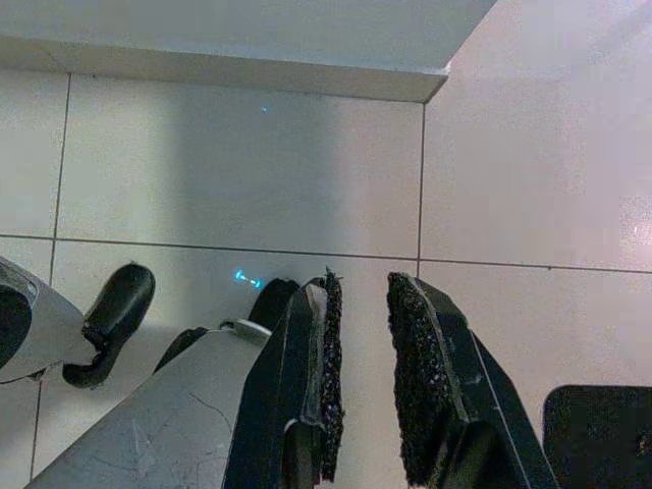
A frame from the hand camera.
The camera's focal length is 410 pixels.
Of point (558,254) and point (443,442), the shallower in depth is point (443,442).
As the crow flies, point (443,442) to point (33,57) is 30.3 inches.
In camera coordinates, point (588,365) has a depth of 27.1 inches.
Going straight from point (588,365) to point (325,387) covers 30.6 inches.
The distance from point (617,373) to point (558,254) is 8.7 inches.
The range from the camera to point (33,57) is 24.1 inches.
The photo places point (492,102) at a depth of 27.6 inches.
